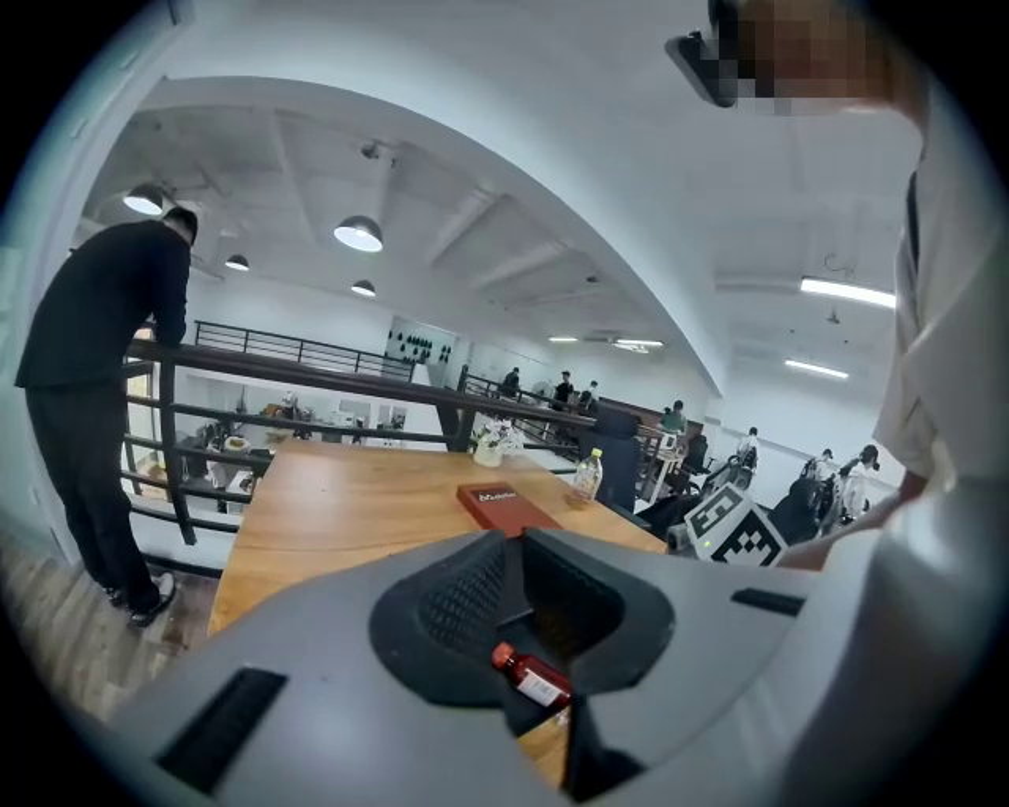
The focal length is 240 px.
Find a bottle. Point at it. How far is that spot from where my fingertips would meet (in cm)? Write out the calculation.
Where the fingertips would meet: at (523, 513), depth ≈ 11.0 cm
Bottle: at (587, 483), depth ≈ 72.6 cm
Ahead = object depth − fingertip depth = 72.6 − 11.0 = 61.6 cm
Right of the fingertips ≈ 25.1 cm
Down from the fingertips ≈ 20.0 cm
Total distance = √(ahead² + right² + down²) = √(61.6² + 25.1² + 20.0²) = 69.5 cm
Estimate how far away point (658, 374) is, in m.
5.040
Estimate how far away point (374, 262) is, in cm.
459.6
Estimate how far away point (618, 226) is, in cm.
134.9
